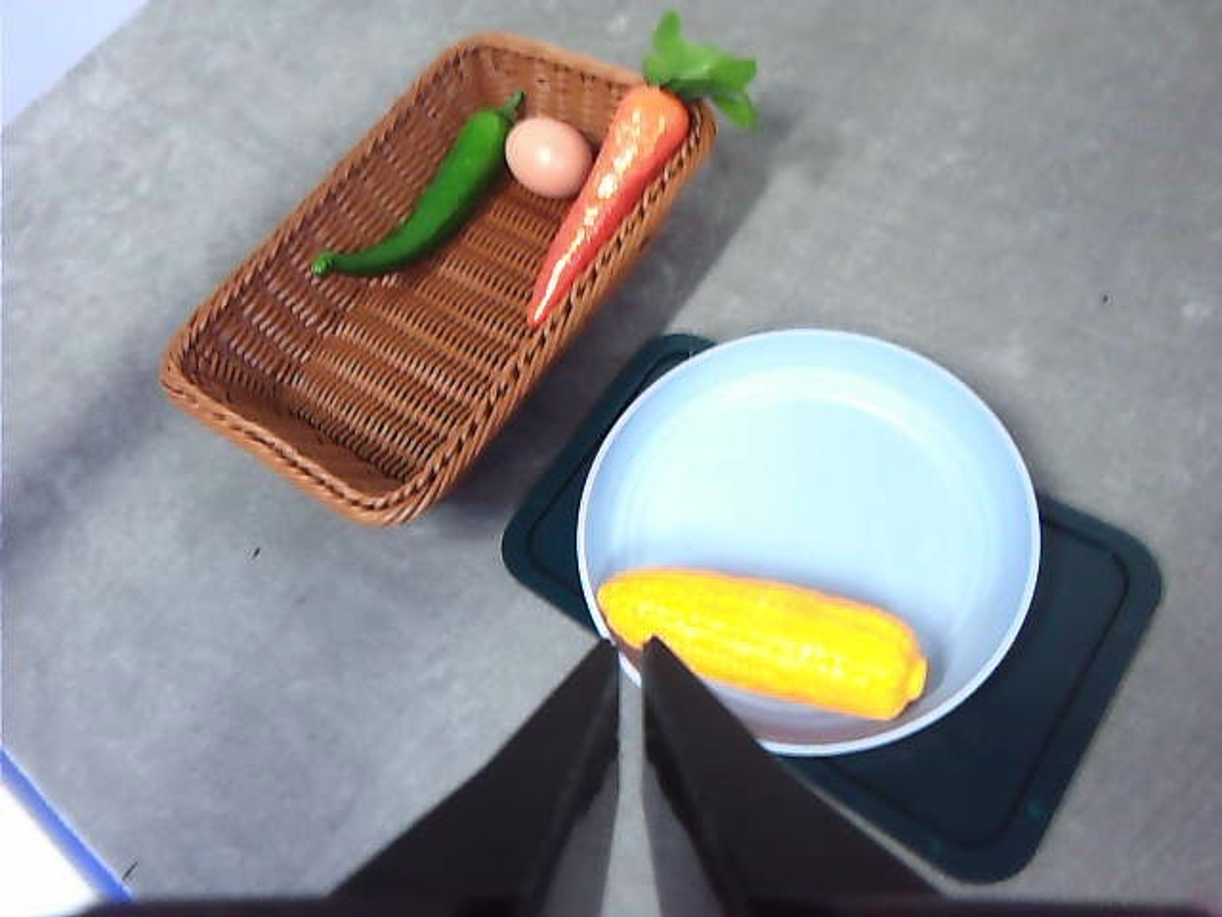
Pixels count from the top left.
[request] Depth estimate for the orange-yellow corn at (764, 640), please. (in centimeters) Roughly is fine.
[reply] The orange-yellow corn at (764, 640) sits about 34 centimeters away.
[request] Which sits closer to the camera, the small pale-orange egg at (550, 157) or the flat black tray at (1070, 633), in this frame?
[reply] The flat black tray is closer.
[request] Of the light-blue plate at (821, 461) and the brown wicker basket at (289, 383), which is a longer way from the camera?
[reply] The brown wicker basket is farther.
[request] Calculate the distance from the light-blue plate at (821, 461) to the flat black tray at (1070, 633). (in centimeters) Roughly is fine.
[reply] 13 centimeters or so.
